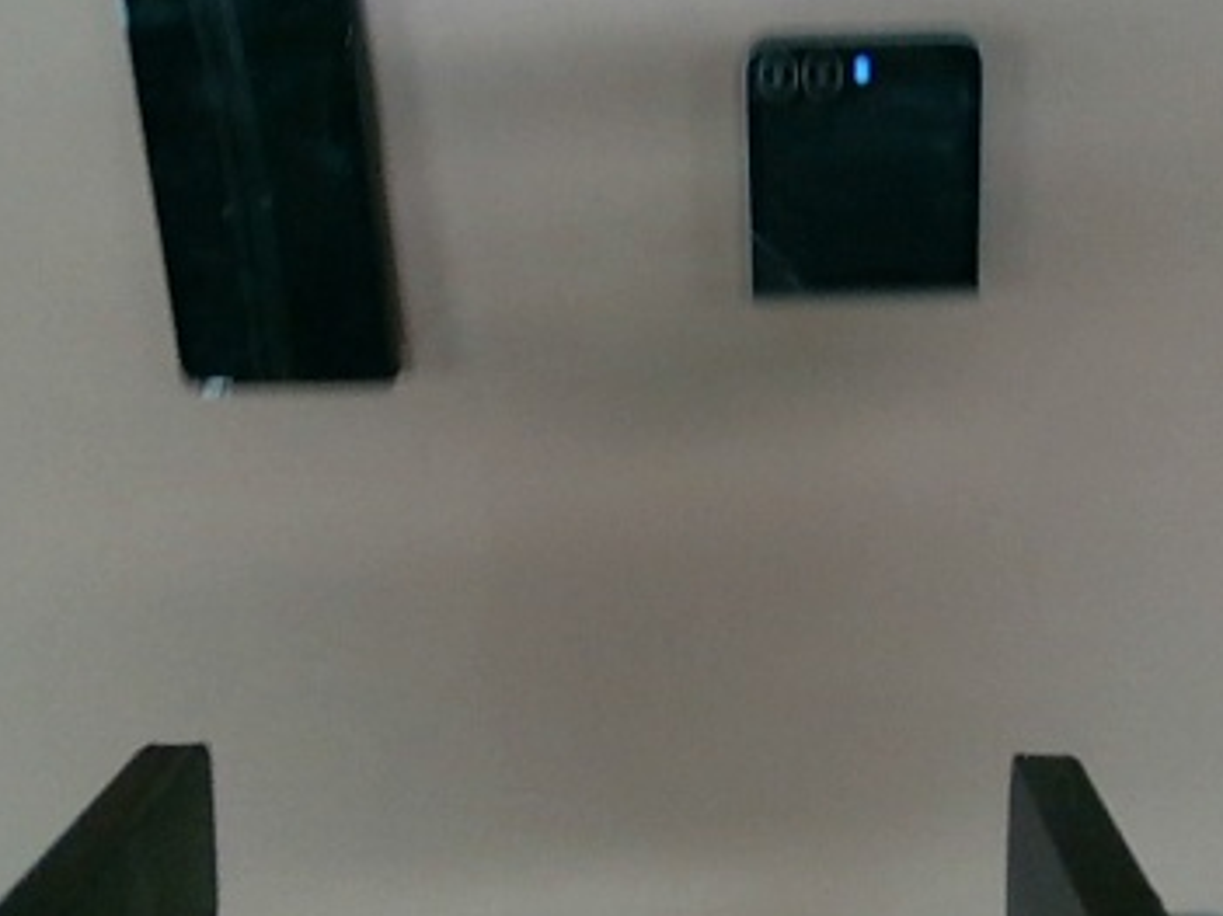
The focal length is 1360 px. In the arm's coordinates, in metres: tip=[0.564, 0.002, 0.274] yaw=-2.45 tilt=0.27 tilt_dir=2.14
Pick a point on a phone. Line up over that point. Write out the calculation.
Phone: pixel (245, 5)
Going straight down, the gripper lands at: (694, 163)
Gap right in the image: about -0.131 m
Gap up in the image: about 0.053 m
Image right, in the arm's axes = (cos(yaw), sin(yaw)) = (cos(-2.45), sin(-2.45)) = (-0.770, -0.638)
Image up, in the arm's axes = (-sin(yaw), cos(yaw)) = (0.638, -0.770)
Move = gap right * image right + gap up * image up = -0.131 * (-0.770, -0.638) + 0.053 * (0.638, -0.770) = (0.135, 0.043) m
Target = tip + move = (0.564, 0.002) + (0.135, 0.043) = (0.699, 0.045) m
Distance to move = sqrt(0.135^2 + 0.043^2) = 0.142 m
Lined up already (within 0.02 m)? 0.142 >= 0.02, so no
